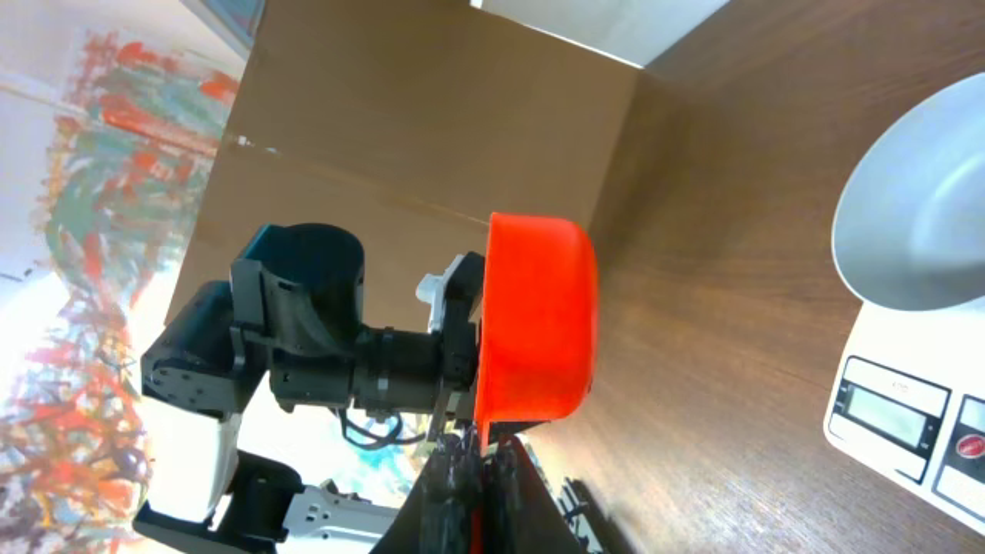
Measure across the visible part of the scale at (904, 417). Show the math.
True span ≈ 20.8 cm
Edges: (904, 116), (904, 487)
Span in pixels = 487 − 116 = 371 px
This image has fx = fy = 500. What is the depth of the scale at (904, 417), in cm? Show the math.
Depth = focal length × true span ÷ span in pixels = 500 × 20.8 ÷ 371 = 28.0 cm
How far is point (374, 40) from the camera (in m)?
0.994
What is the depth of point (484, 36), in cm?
100.8
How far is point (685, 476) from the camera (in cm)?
49.6
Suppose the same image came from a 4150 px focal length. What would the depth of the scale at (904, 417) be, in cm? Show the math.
Depth = focal length × true span ÷ span in pixels = 4150 × 20.8 ÷ 371 = 232.7 cm
